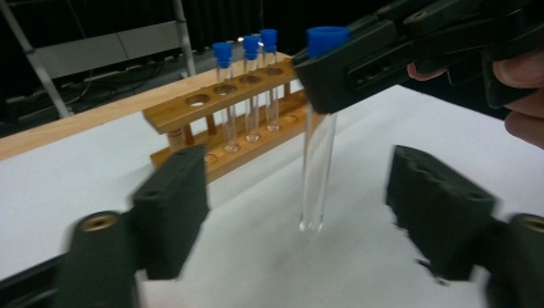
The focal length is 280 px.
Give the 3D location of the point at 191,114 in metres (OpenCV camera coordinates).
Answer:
(-0.067, -0.033, 0.236)

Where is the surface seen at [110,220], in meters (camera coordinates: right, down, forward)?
(-0.040, 0.016, 0.068)

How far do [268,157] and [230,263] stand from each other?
5.27 inches

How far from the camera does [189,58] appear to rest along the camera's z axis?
173.9 cm

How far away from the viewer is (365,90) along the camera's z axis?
0.110 m

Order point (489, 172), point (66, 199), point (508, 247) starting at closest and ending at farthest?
point (508, 247) → point (66, 199) → point (489, 172)

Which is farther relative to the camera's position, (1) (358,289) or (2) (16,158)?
(2) (16,158)

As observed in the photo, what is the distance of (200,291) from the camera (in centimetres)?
20.3

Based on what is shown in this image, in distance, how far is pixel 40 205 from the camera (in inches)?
10.55

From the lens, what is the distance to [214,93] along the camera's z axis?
0.263 m

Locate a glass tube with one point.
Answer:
(318, 164)

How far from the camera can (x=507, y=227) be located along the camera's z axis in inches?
2.50

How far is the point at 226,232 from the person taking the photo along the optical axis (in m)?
0.243

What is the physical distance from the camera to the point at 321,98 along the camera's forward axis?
0.112m

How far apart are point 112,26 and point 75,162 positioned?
180.8 centimetres

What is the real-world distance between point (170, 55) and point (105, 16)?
1.749 ft

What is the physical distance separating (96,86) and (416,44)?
216.2 cm

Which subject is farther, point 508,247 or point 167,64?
point 167,64
